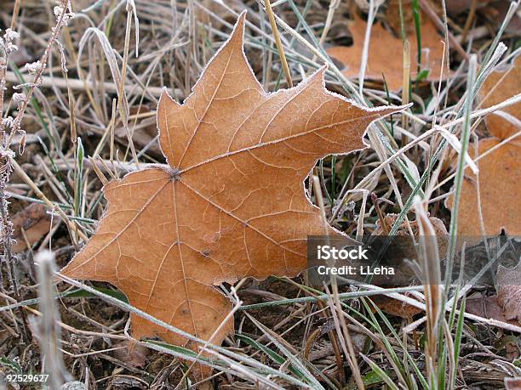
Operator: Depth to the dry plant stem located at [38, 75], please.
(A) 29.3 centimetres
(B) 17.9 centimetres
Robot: A
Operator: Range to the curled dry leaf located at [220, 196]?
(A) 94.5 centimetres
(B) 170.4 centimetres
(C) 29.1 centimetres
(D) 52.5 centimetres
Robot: C
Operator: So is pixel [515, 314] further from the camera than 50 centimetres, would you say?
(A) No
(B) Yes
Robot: A
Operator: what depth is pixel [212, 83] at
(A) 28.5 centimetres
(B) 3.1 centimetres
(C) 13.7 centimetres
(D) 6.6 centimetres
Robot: A
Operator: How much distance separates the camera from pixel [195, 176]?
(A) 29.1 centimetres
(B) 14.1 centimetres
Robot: A
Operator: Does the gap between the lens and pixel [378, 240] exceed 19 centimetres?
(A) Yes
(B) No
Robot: A
